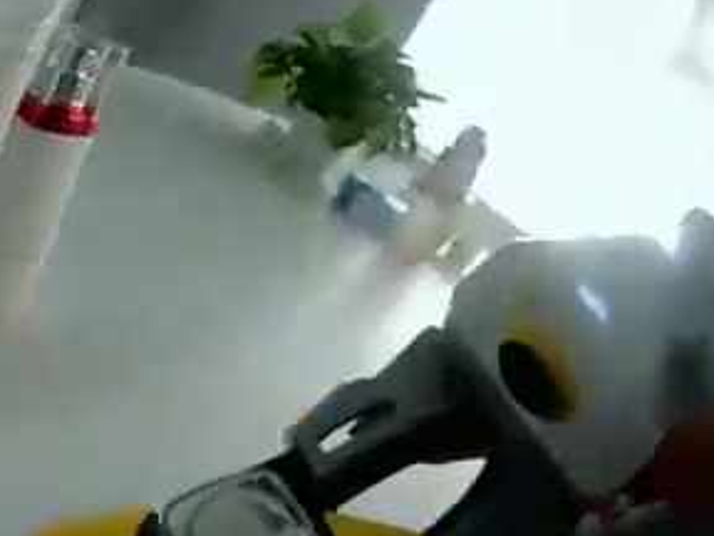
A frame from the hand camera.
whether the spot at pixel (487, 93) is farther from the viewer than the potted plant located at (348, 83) Yes.
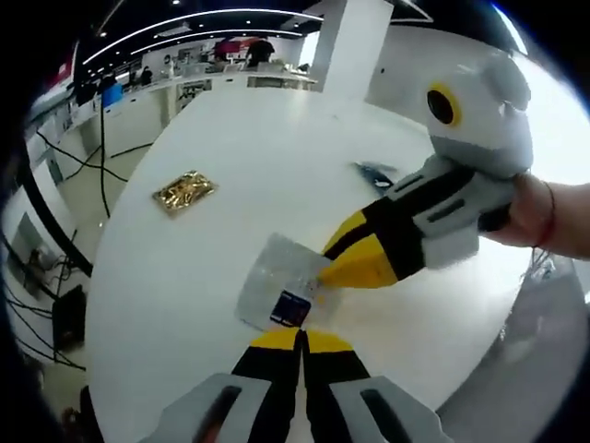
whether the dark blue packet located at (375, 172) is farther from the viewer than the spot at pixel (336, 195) Yes.
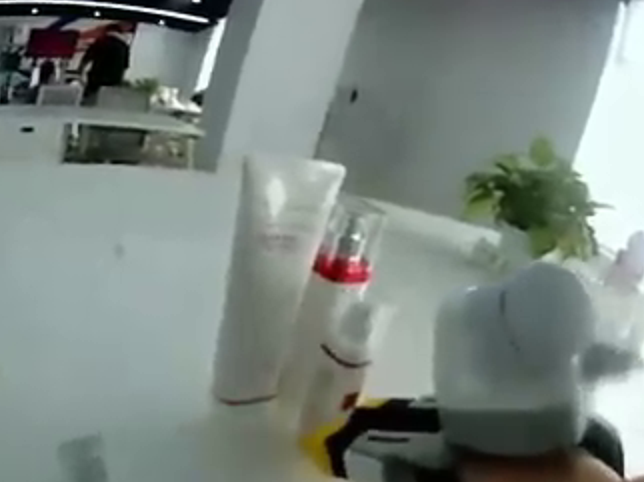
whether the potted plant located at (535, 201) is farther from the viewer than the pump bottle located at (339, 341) Yes.
